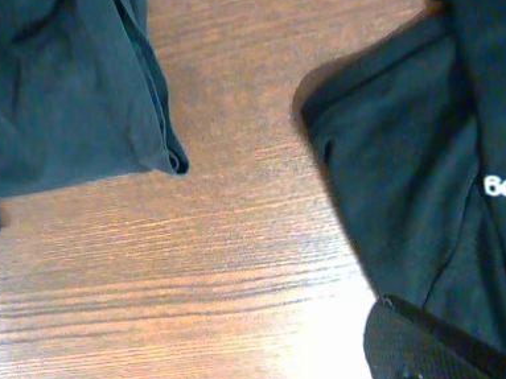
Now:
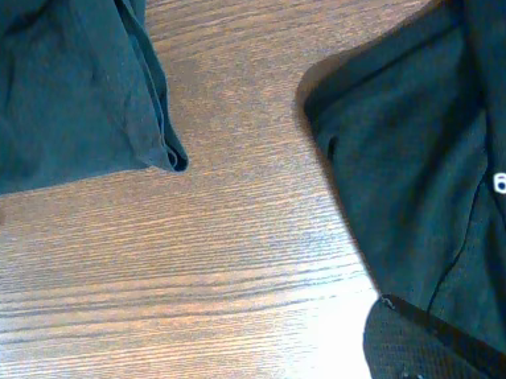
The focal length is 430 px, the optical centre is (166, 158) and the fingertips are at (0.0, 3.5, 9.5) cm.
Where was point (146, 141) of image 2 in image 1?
[148, 145]
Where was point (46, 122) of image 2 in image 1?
[51, 126]
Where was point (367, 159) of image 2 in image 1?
[363, 162]
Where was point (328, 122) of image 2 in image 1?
[324, 126]
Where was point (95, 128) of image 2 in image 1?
[99, 133]
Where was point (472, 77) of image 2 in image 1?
[462, 83]
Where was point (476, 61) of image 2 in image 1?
[466, 68]
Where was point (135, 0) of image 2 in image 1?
[137, 9]
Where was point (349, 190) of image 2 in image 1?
[345, 193]
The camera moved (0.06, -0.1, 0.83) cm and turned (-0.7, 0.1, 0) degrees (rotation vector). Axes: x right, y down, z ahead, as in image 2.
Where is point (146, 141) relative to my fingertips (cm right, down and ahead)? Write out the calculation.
In image 1: (148, 145)
Lens distortion: small
Without the rotation = (148, 145) rotated by (0.7, -0.1, 0) degrees = (147, 140)
Disparity in x = 147 - 146 = 1 px, too small to triangulate
Depth: about 24.3 cm
Right of the camera = (x - centre x) * depth / focal length = (146 - 166) * 24.3 / 430 = -1.1 cm
Down from the camera = (y - centre y) * depth / focal length = (141 - 158) * 24.3 / 430 = -1.0 cm
From the fingertips = (right, down, depth) - fingertips = (-1.1, -1.0, 24.3) - (0.0, 3.5, 9.5) = (-1.1, -4.5, 14.8) cm
If I closed now, would that point be between the fingertips? no
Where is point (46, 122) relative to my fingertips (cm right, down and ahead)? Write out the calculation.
In image 1: (51, 126)
Lens distortion: small
Without the rotation = (51, 126) rotated by (0.7, -0.1, 0) degrees = (50, 121)
Disparity in x = 50 - 46 = 4 px, too small to triangulate
Depth: about 26.2 cm
Right of the camera = (x - centre x) * depth / focal length = (46 - 166) * 26.2 / 430 = -7.3 cm
Down from the camera = (y - centre y) * depth / focal length = (122 - 158) * 26.2 / 430 = -2.2 cm
From the fingertips = (right, down, depth) - fingertips = (-7.3, -2.2, 26.2) - (0.0, 3.5, 9.5) = (-7.3, -5.7, 16.7) cm
If I closed now, would that point be between the fingertips? no
